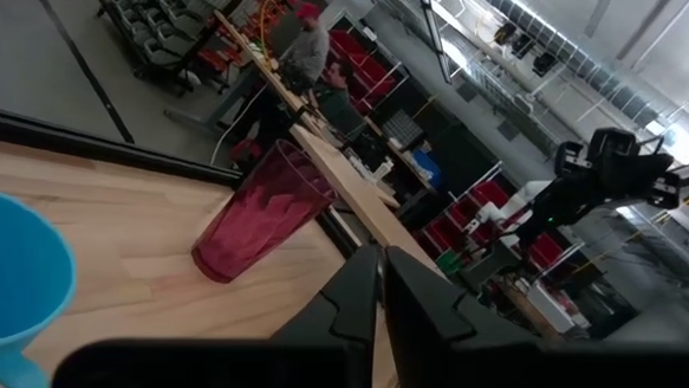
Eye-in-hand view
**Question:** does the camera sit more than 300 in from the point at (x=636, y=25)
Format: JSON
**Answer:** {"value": false}

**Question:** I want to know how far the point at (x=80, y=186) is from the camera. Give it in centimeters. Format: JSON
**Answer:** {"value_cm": 37.0}

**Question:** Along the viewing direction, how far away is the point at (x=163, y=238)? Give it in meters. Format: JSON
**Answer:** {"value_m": 0.411}

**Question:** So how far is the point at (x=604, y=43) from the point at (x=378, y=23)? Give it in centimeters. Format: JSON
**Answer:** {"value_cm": 261.0}

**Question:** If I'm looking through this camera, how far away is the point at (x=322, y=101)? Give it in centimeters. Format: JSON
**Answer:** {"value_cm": 303.1}

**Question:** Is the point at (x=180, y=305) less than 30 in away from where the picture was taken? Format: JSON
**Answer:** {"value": true}

